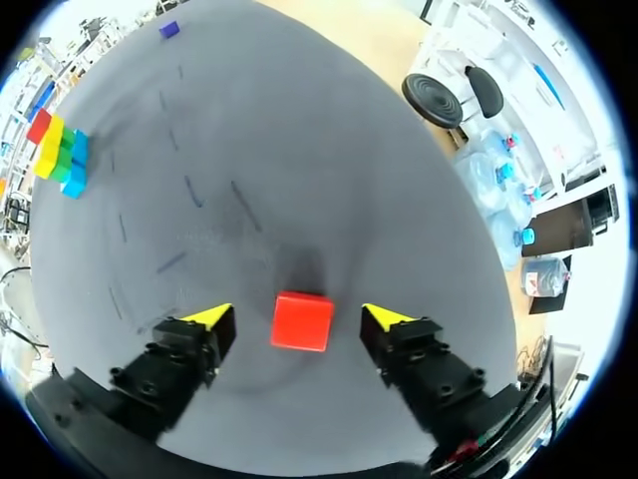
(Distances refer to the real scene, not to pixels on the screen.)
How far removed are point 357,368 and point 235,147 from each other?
199 mm

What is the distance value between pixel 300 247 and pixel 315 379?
10.1 cm

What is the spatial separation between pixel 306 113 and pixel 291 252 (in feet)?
0.395

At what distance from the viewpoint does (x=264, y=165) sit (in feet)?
0.508

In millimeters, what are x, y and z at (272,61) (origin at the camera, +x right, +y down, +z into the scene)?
(-38, -192, 177)

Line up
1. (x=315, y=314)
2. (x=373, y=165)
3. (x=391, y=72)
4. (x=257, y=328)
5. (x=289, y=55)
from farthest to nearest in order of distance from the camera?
1. (x=391, y=72)
2. (x=289, y=55)
3. (x=373, y=165)
4. (x=257, y=328)
5. (x=315, y=314)

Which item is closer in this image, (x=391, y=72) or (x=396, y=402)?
(x=396, y=402)

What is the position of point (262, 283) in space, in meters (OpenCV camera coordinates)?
(-0.030, 0.035, 0.141)

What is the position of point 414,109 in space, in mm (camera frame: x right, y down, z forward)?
(439, -501, 669)

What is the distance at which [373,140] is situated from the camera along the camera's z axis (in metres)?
0.161

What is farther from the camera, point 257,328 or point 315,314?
point 257,328

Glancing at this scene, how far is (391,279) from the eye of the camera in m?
0.143

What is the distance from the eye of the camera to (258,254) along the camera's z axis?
14.4 cm

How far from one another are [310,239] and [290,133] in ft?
0.293

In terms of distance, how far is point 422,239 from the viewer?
14.8 cm

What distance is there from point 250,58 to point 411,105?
766 millimetres

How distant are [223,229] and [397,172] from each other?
0.143 metres

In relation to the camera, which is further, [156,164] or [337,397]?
[156,164]

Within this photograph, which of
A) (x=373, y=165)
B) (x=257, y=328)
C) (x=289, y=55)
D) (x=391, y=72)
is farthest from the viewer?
(x=391, y=72)

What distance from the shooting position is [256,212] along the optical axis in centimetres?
14.9

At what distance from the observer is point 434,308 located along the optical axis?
13.9cm

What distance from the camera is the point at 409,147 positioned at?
0.161 metres

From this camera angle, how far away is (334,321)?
13.7 cm
